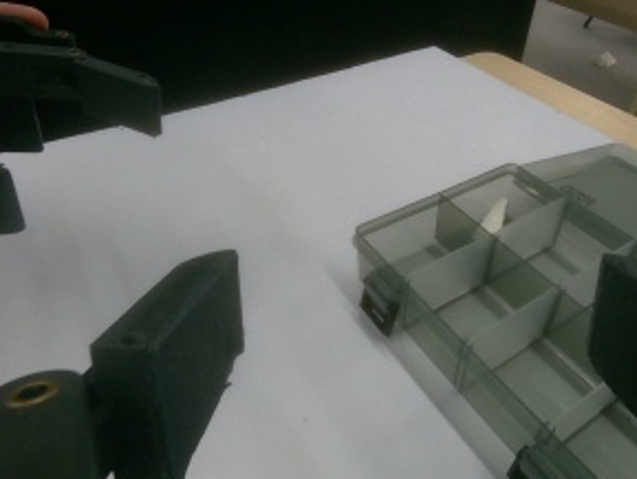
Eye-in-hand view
What depth would a depth sensor at the camera report for pixel x=16, y=327? Report lengths in mm. Depth: 295 mm.
I'm wondering how far pixel x=12, y=115 is from pixel x=16, y=327. Report lengths in mm. They're about 131 mm apart.
Let me know whether pixel x=404, y=164 is farther from the camera than 900 mm. Write 1 for yes and 0 for no. 0
In terms of depth, which comes first from the camera: pixel x=12, y=115 or pixel x=56, y=265? Pixel x=12, y=115 is in front.
Which is nearest the camera out of pixel x=560, y=263 and pixel x=605, y=7? I'd say pixel x=560, y=263.
